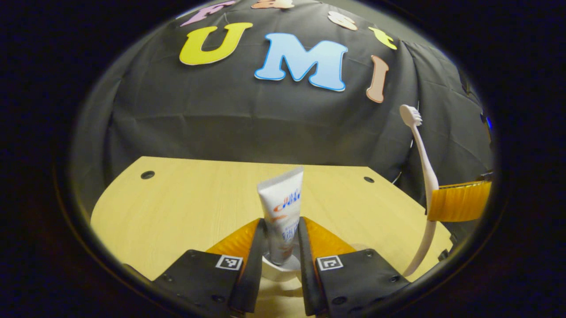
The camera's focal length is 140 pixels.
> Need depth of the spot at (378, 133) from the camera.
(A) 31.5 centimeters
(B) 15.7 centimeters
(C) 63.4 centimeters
(C) 63.4 centimeters
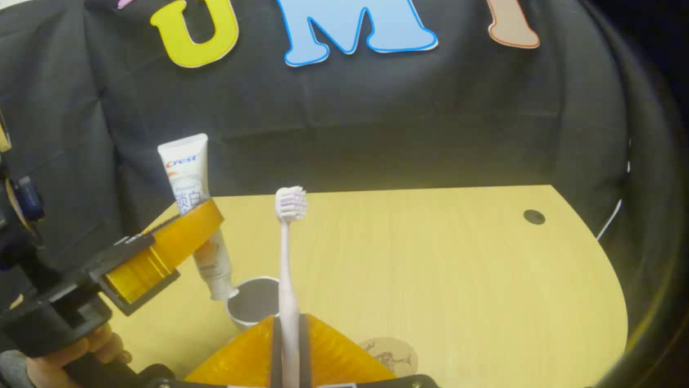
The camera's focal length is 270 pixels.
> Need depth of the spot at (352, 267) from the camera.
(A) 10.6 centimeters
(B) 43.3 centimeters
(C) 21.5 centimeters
(B) 43.3 centimeters
